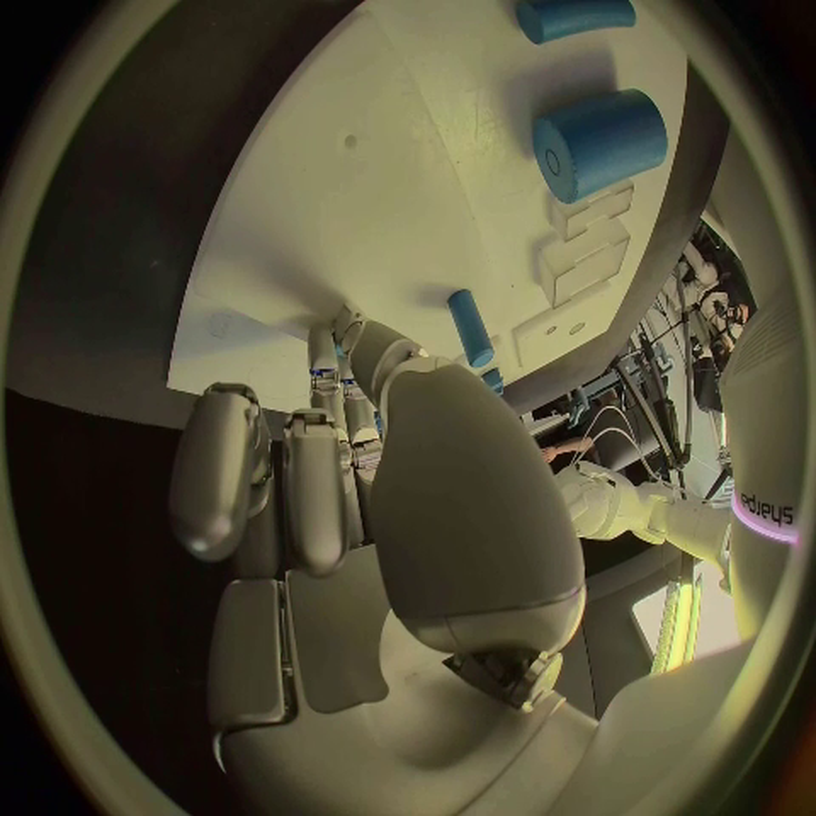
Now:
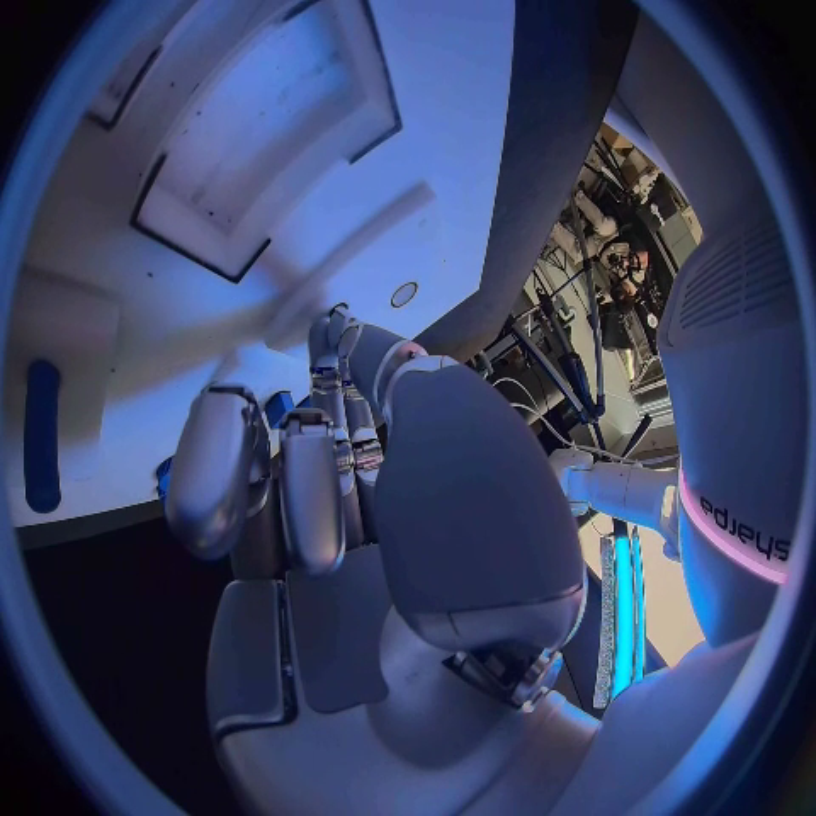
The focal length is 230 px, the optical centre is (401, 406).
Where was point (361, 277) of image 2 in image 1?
[568, 315]
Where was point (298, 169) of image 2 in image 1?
[585, 275]
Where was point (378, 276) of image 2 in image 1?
[573, 316]
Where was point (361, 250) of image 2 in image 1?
[575, 303]
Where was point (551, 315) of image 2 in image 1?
[651, 360]
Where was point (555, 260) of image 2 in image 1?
[657, 305]
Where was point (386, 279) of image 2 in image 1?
[574, 318]
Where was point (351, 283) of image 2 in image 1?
[563, 317]
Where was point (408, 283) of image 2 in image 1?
[580, 322]
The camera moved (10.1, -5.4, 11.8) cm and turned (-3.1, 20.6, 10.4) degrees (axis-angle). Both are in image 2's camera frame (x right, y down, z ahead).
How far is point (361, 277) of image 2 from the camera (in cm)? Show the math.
In image 1: (568, 315)
Lens distortion: too large to triangulate
Depth by eye ≈ 11.9 cm
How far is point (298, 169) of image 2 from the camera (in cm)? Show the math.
In image 1: (585, 275)
Lens distortion: too large to triangulate
Depth by eye ≈ 4.9 cm
